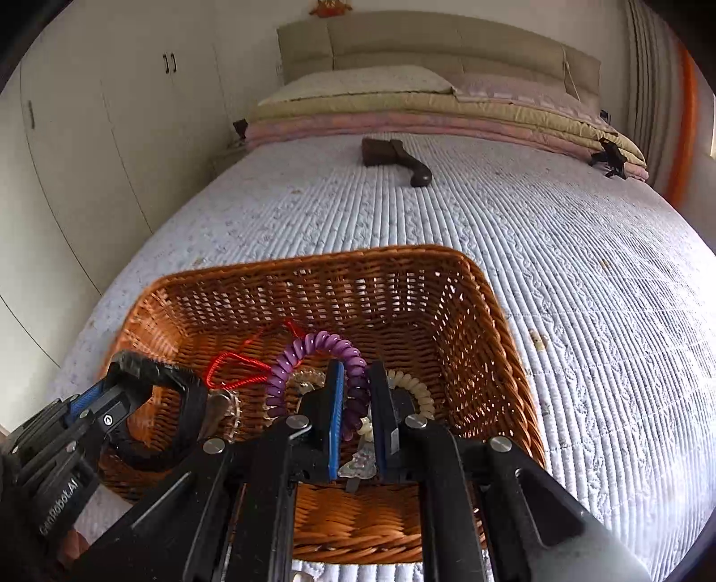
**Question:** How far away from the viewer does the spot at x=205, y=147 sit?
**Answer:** 127.9 cm

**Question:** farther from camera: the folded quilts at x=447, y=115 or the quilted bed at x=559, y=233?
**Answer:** the folded quilts

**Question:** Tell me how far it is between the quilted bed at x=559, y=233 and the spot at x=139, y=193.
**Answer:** 146.3 cm

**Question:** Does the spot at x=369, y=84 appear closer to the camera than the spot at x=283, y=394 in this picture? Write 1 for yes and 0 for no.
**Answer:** 0

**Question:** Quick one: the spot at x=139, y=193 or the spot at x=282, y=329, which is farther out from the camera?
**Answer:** the spot at x=139, y=193

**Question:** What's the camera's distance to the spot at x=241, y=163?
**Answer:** 68.8 cm

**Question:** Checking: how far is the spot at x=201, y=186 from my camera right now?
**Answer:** 131.6 cm

